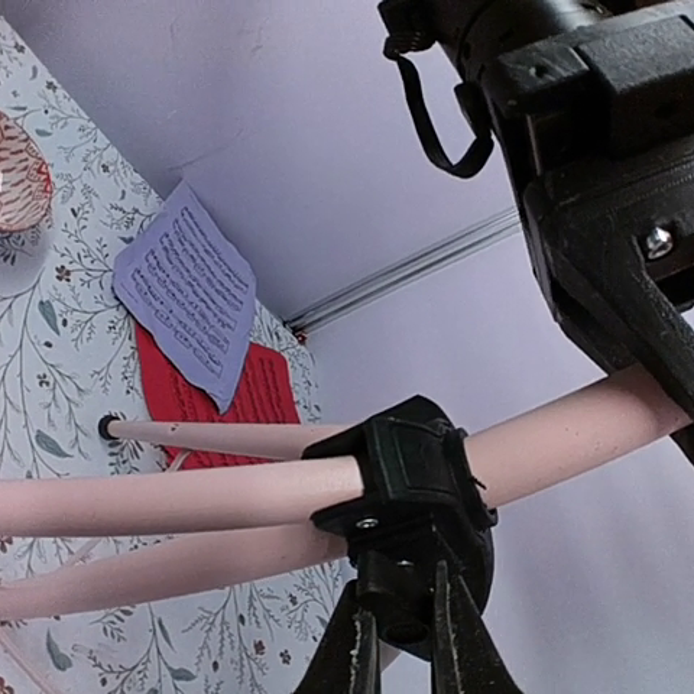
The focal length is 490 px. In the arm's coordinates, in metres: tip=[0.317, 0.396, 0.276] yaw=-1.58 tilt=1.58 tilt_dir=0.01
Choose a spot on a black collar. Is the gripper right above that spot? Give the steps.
Black collar: pixel (399, 485)
Going straight down, the gripper lands at: (404, 596)
Gap right in the image ≈ -0.023 m
Gap up in the image ≈ 0.007 m
Image right, in the arm's axes = (cos(yaw), sin(yaw)) = (cos(-1.58), sin(-1.58)) = (-0.009, -1.000)
Image up, in the arm's axes = (-sin(yaw), cos(yaw)) = (1.000, -0.009)
Move = gap right · image right + gap up · image up = -0.023 · (-0.009, -1.000) + 0.007 · (1.000, -0.009) = (0.007, 0.023) m
Goal = tip + move = (0.317, 0.396) + (0.007, 0.023) = (0.324, 0.419) m
Distance to move = √(0.007² + 0.023²) = 0.024 m
Lined up (within 0.02 m)? 0.024 ≥ 0.02, so no
